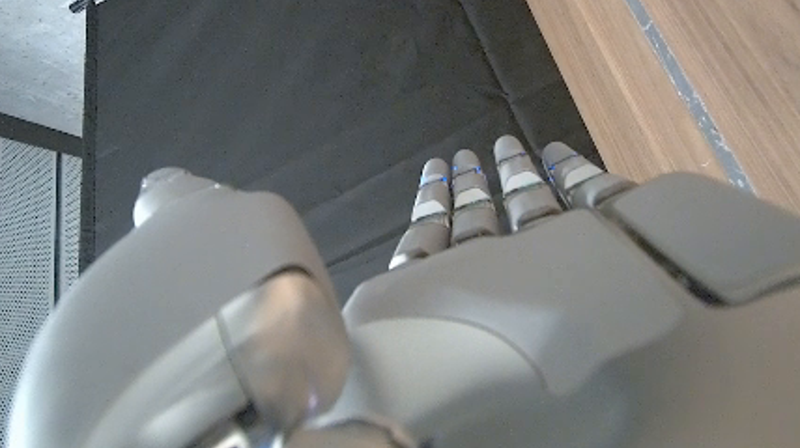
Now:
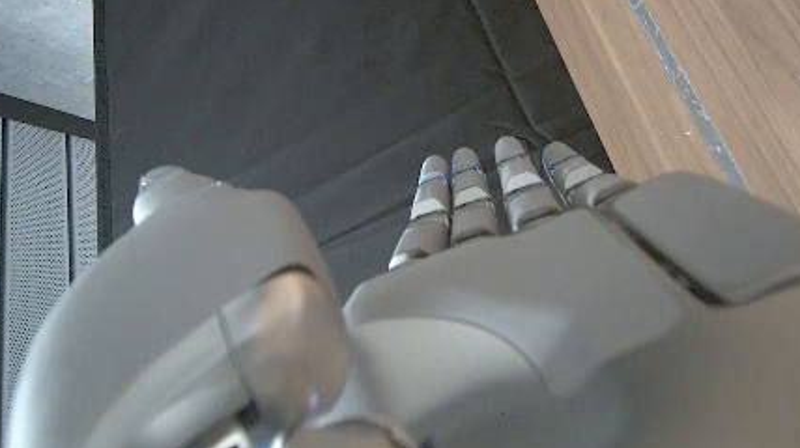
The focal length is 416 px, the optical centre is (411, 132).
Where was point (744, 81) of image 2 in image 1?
[773, 110]
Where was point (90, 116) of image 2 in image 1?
[79, 135]
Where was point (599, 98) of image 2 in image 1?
[603, 122]
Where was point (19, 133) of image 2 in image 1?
[8, 151]
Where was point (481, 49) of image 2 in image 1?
[480, 70]
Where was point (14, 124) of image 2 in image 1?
[3, 141]
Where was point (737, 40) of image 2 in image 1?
[764, 64]
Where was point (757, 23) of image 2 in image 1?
[790, 46]
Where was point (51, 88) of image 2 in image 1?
[43, 105]
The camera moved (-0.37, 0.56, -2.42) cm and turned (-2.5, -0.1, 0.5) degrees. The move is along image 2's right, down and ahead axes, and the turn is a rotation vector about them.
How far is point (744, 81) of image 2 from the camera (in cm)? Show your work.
Same point in image 1: (773, 110)
Lens distortion: small
Without the rotation = (773, 110) rotated by (2.5, 0.1, -0.5) degrees = (775, 89)
Disparity in x = 775 - 744 = 31 px
Pixels from centre = 775 - 411 = 364 px
Depth = (focal length * move right - pixels from centre * move ahead) / disparity = (416 * (-0.37) - 364 * (-2.42)) / 31 = (-153.92 - (-880.88)) / 31 = 726.96 / 31 = 23.5 cm
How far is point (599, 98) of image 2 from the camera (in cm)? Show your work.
Same point in image 1: (603, 122)
Lens distortion: small
Without the rotation = (603, 122) rotated by (2.5, 0.1, -0.5) degrees = (604, 102)
Disparity in x = 604 - 599 = 5 px, too small to triangulate
Depth by eye ~ 50.3 cm
